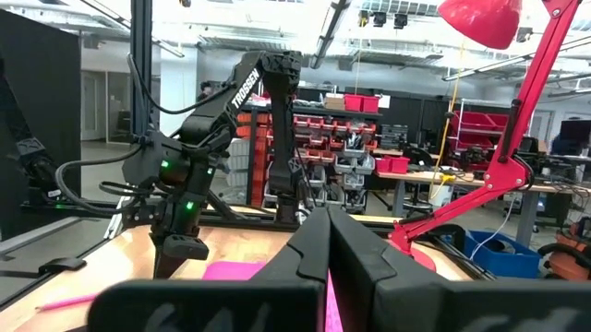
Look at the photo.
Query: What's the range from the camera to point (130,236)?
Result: about 2.3 ft
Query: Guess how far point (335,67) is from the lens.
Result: about 17.6 ft
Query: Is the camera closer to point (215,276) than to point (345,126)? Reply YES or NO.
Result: YES
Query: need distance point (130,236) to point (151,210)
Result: about 1.1 ft
